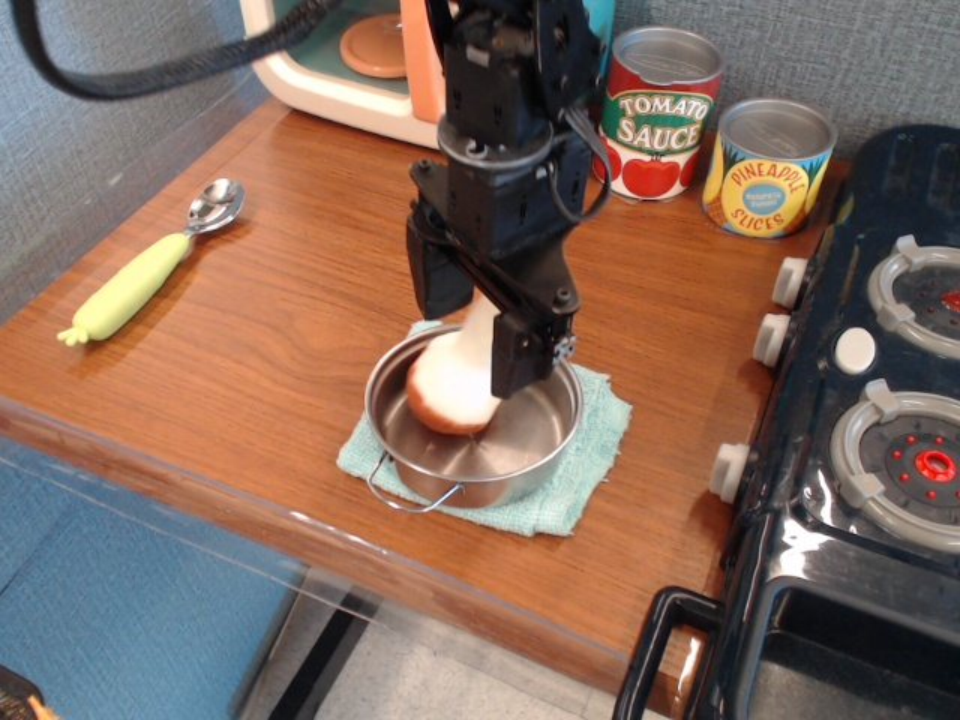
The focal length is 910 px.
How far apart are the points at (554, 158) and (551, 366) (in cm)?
8.9
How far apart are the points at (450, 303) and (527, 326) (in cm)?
8.2
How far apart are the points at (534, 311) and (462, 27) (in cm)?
10.1
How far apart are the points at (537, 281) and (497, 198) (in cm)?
3.3
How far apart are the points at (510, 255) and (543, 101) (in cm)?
6.3
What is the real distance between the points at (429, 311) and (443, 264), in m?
0.02
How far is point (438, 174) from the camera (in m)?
0.37
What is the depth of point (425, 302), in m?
0.40
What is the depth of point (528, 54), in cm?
28.3
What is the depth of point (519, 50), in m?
0.28
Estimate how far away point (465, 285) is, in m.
0.41
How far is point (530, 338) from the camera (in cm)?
34.0
